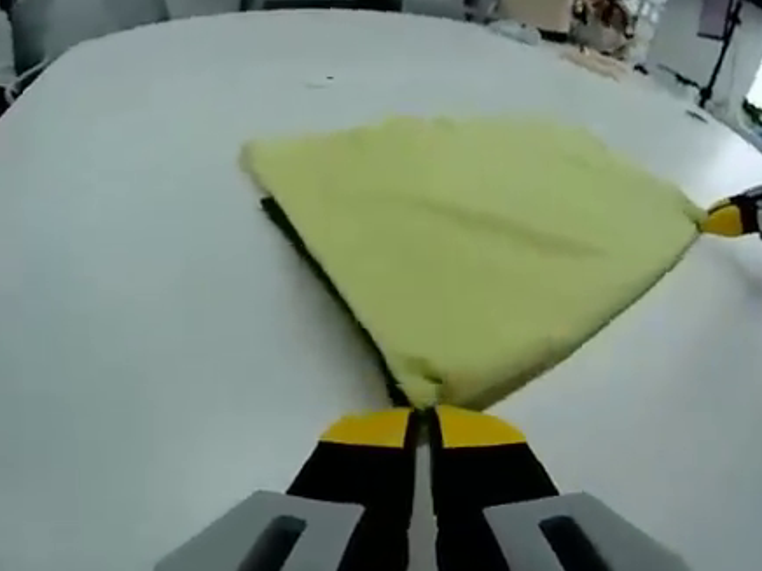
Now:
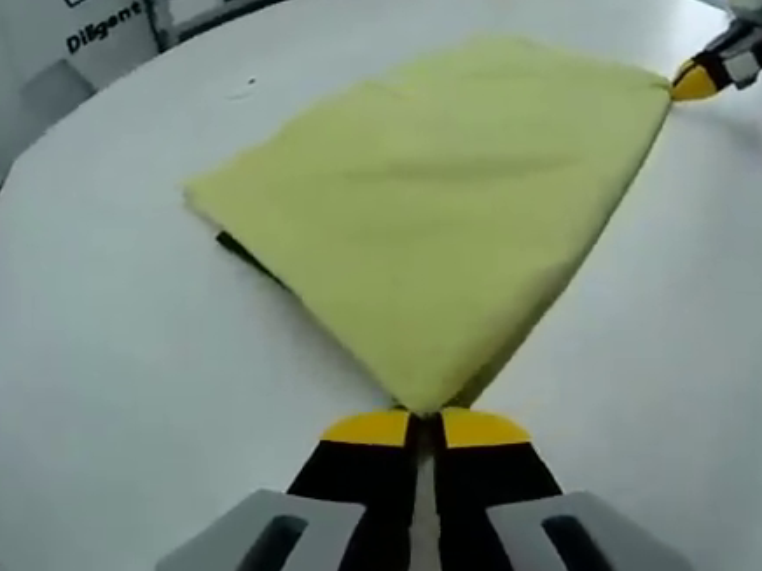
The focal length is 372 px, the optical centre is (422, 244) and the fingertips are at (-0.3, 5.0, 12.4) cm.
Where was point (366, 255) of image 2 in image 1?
[405, 277]
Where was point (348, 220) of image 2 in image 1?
[396, 241]
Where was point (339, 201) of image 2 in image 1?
[391, 220]
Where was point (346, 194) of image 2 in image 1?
[399, 217]
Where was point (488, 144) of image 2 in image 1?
[532, 217]
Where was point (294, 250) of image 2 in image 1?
[339, 247]
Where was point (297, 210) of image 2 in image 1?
[350, 212]
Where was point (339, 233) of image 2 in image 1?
[385, 248]
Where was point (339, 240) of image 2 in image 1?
[384, 254]
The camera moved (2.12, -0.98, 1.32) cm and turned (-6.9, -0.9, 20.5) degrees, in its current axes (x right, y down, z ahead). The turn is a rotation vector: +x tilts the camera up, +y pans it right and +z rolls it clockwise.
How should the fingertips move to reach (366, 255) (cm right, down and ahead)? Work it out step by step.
Match in image 1: (405, 277)
Lens distortion: small
Without the rotation = (405, 277) rotated by (6.9, 0.9, -20.5) degrees = (415, 236)
Parallax in x = 415 - 366 = 49 px
Pixels from centre = 415 - 422 = -7 px
Depth = (focal length · move right - pixels from centre · move ahead) / parallax = (372 · 2.12 - (-7) · 1.32) / 49 = (788.64 - (-9.24)) / 49 = 797.88 / 49 = 16.3 cm
Right of the camera = (x - centre x) · depth / focal length = (366 - 422) · 16.3 / 372 = -2.5 cm
Down from the camera = (y - centre y) · depth / focal length = (255 - 244) · 16.3 / 372 = 0.5 cm
Offset = (right, down, depth) - fingertips = (-2.5, 0.5, 16.3) - (-0.3, 5.0, 12.4) = (-2.2, -4.5, 3.9) cm
Between the fingers? no
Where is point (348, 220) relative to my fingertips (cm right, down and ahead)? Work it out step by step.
Match in image 1: (396, 241)
Lens distortion: small
Without the rotation = (396, 241) rotated by (6.9, 0.9, -20.5) degrees = (394, 205)
Parallax in x = 394 - 348 = 46 px
Pixels from centre = 394 - 422 = -28 px
Depth = (focal length · move right - pixels from centre · move ahead) / parallax = (372 · 2.12 - (-28) · 1.32) / 46 = (788.64 - (-36.96)) / 46 = 825.6 / 46 = 17.9 cm
Right of the camera = (x - centre x) · depth / focal length = (348 - 422) · 17.9 / 372 = -3.6 cm
Down from the camera = (y - centre y) · depth / focal length = (220 - 244) · 17.9 / 372 = -1.2 cm
Offset = (right, down, depth) - fingertips = (-3.6, -1.2, 17.9) - (-0.3, 5.0, 12.4) = (-3.3, -6.2, 5.5) cm
Between the fingers? no
